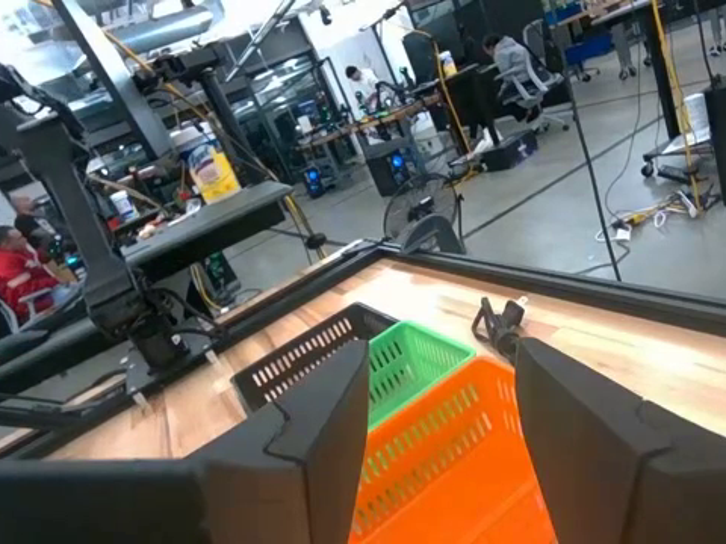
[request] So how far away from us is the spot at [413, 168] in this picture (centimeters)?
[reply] 539.5 cm
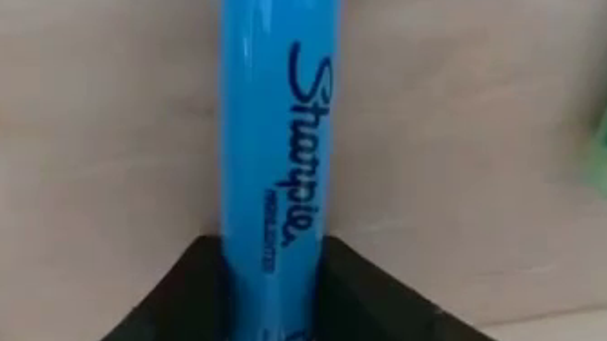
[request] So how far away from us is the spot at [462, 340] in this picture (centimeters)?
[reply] 7.0 cm
